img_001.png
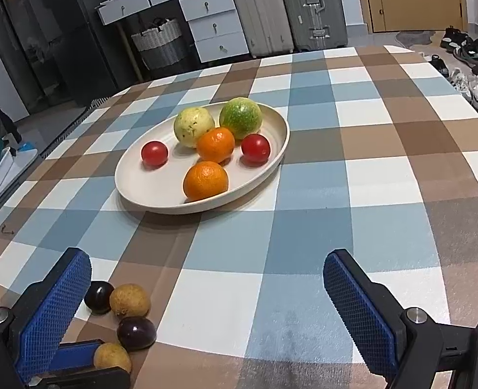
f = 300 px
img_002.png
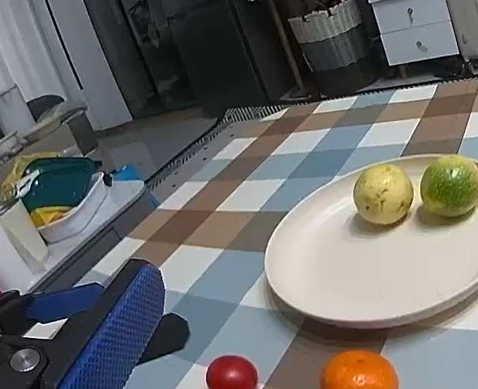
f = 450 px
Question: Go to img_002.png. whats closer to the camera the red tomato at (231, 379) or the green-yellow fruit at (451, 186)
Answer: red tomato

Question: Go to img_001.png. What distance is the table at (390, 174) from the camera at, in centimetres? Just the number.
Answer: 26.0

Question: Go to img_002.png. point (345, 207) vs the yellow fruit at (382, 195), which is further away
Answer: point (345, 207)

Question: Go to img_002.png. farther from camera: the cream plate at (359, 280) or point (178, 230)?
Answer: point (178, 230)

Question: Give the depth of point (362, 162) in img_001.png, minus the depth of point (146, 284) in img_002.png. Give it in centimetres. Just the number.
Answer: 17.1

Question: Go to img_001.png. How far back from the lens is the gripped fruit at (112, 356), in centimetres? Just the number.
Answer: 16.5

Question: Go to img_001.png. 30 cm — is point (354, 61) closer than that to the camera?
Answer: nope

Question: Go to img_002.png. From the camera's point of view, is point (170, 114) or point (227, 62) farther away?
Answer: point (170, 114)

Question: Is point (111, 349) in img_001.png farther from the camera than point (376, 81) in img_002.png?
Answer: nope

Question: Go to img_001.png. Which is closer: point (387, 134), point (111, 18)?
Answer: point (387, 134)

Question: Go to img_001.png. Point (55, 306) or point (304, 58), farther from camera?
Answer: point (304, 58)

